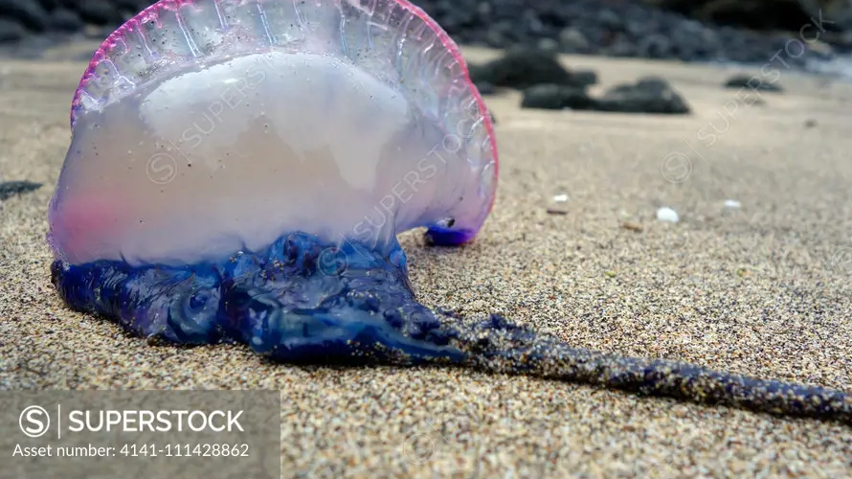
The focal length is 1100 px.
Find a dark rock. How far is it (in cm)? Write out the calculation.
Position in the image: (525, 70)
Edges: (470, 69), (594, 75)
Span in pixels = √((594 − 470)² + (75 − 69)²) = 124 px
Physical span ≈ 13.0 cm
Depth = focal length × physical span ÷ span in pixels = 1100 × 13.0 ÷ 124 = 115.3 cm
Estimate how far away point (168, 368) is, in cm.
46.7
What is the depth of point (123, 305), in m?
0.489
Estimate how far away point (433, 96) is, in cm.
54.4
